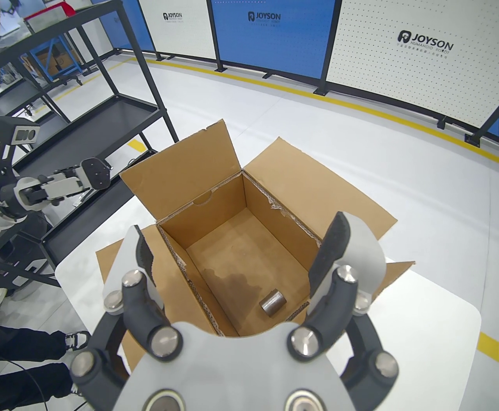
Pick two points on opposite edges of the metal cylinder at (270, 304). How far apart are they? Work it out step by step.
Actual span ≈ 5.1 cm
Edges: (263, 311), (282, 294)
Apparent span = √((282 - 263)² + (311 - 294)²) = 25 px
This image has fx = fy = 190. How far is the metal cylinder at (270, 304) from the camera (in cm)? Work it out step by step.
Distance = focal length · actual span / apparent span = 190 · 5.1 / 25 = 38.8 cm
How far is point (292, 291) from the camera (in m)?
0.438
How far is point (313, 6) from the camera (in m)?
1.537
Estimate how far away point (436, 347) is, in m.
0.347
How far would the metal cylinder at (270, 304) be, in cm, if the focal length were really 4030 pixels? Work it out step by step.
Distance = focal length · actual span / apparent span = 4030 · 5.1 / 25 = 822.1 cm
